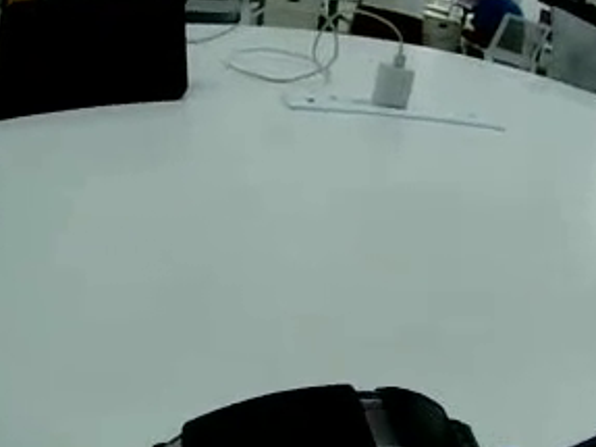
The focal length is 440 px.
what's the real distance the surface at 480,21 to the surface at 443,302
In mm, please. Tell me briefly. Going straight from the surface at 480,21 to the surface at 443,302 covers 3552 millimeters.
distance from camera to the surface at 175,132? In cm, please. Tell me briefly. The surface at 175,132 has a depth from the camera of 38.7 centimeters.
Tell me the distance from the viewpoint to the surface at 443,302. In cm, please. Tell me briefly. The distance between the lens and the surface at 443,302 is 23.4 centimeters.
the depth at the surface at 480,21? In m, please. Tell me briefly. In camera coordinates, the surface at 480,21 has a depth of 3.065 meters.
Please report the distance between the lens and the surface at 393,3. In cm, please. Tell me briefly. The surface at 393,3 is at a depth of 285.4 centimeters.
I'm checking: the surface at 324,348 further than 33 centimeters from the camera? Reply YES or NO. NO
